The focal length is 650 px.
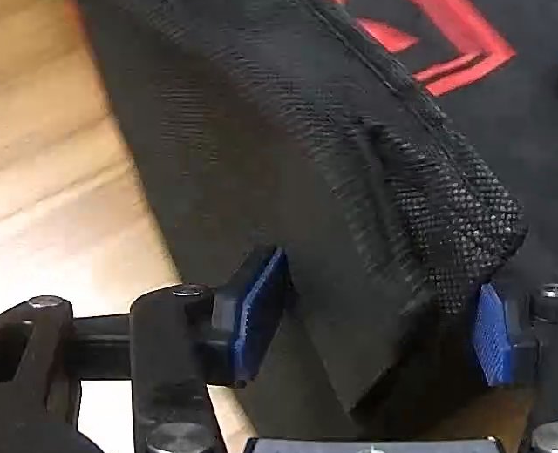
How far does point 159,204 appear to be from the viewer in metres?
0.24

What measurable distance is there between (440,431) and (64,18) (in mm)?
270

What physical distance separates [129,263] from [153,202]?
0.03m

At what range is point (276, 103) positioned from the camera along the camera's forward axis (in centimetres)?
15.0

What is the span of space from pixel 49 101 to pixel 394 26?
166 millimetres

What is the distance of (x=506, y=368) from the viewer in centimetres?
9.7

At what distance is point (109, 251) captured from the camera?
24.7 centimetres

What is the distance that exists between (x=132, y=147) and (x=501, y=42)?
0.17m

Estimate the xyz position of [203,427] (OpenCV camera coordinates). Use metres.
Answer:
(-0.009, 0.023, 0.074)

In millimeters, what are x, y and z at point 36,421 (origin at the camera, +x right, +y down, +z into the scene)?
(-28, 23, 70)

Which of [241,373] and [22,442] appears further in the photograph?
[241,373]

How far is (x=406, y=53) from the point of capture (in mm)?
280

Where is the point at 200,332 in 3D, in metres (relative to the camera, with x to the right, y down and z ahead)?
(-0.013, 0.017, 0.104)

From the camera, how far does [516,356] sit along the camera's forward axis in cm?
9.4

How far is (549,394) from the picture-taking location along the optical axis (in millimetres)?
74

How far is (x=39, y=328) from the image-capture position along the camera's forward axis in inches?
3.68

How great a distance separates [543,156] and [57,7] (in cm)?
25.9

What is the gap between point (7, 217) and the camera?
0.26 metres
